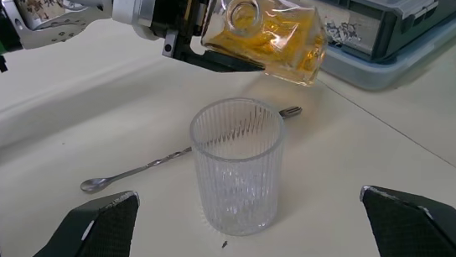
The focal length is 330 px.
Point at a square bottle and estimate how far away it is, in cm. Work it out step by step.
Pixel: (266, 32)
Opposite edges: (213, 12), (324, 52)
Apparent size = √((324 - 213)² + (52 - 12)²) = 118 px
Actual size ≈ 8.9 cm
Distance from the camera = focal length × actual size / apparent size = 330 × 8.9 / 118 = 24.9 cm
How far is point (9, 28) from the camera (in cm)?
28.6
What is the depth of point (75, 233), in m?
0.068
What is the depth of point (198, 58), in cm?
27.3
